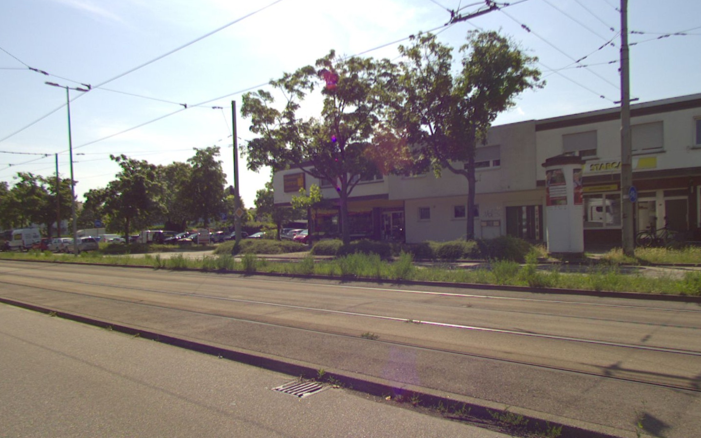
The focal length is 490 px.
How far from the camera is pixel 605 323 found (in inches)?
283

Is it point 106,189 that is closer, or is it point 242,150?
point 242,150

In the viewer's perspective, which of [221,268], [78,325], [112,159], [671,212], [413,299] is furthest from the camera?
[112,159]

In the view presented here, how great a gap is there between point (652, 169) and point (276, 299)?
21475 mm

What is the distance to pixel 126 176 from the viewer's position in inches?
1840

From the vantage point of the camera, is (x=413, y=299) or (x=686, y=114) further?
(x=686, y=114)

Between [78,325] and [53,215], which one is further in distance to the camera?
[53,215]

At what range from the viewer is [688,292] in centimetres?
881

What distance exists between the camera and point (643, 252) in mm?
19497

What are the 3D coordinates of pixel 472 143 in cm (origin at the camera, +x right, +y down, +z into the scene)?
(544, -327, 2218)

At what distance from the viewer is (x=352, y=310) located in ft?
29.5

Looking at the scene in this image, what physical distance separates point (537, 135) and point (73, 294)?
24.0 meters

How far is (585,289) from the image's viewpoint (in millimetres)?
9855

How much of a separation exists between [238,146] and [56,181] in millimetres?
35362

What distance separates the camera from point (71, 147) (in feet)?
95.0

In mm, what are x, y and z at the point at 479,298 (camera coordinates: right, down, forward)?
(2591, 1561, 9916)

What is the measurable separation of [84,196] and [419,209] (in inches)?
1251

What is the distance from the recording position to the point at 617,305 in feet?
28.5

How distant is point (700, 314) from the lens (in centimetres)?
766

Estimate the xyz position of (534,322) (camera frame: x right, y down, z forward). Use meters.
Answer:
(2.76, 1.52, 7.40)

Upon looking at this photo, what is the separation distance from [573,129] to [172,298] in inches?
902

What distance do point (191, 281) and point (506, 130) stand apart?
20.4m

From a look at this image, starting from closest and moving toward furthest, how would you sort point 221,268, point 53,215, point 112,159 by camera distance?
point 221,268
point 112,159
point 53,215
